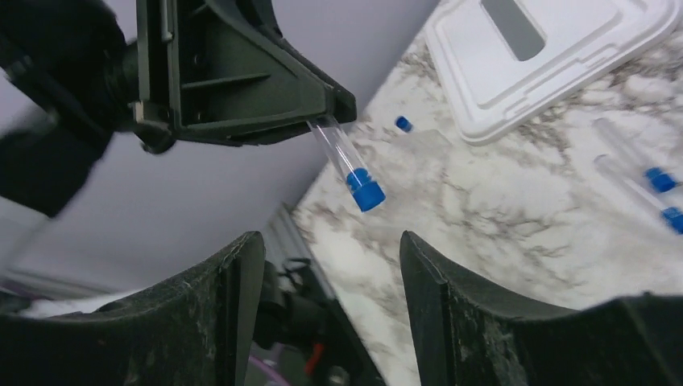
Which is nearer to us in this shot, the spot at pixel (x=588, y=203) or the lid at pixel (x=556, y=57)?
The spot at pixel (x=588, y=203).
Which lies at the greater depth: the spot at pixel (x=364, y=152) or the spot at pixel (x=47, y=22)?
The spot at pixel (x=364, y=152).
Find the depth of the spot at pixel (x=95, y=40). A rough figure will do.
8 inches.
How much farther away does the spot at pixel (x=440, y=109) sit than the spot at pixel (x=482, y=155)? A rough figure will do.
3 inches.
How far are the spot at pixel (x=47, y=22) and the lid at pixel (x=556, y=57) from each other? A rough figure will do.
17 inches.
